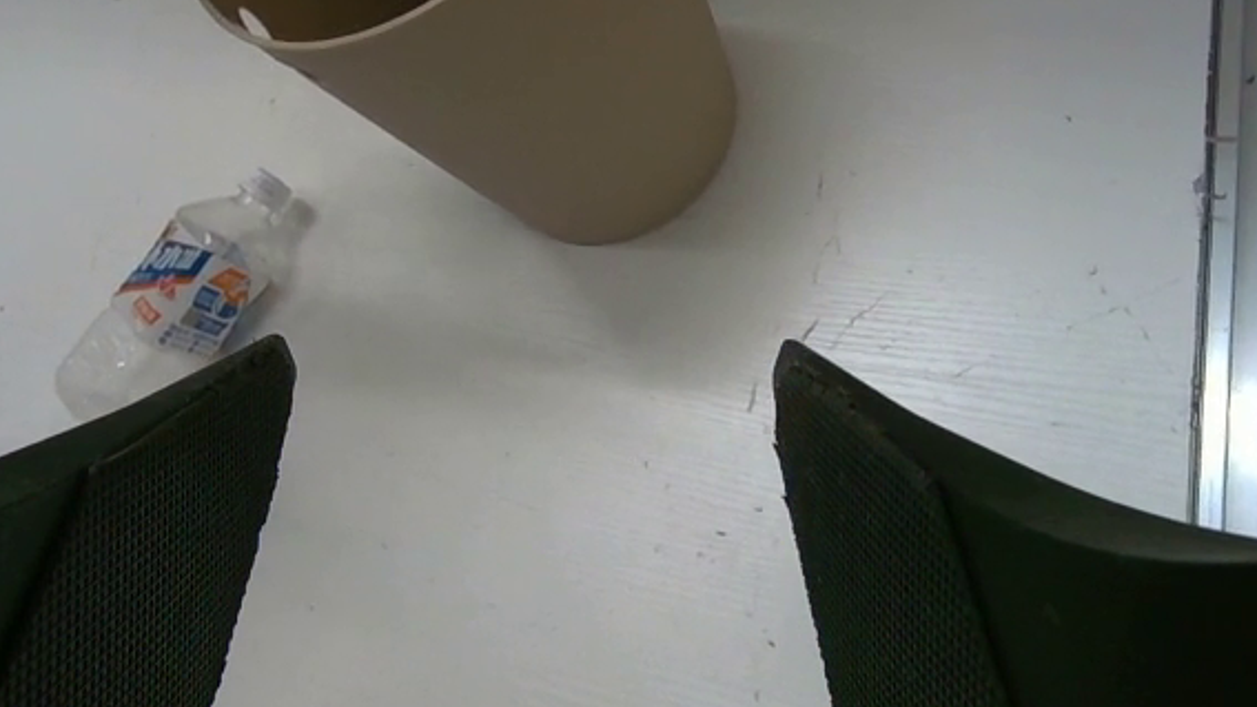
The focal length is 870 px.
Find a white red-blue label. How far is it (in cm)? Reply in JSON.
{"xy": [185, 298], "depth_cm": 54.9}
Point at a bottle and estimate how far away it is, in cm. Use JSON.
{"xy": [225, 249], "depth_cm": 54.9}
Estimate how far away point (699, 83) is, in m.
0.432
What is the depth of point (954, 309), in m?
0.422
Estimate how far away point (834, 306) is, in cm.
44.5
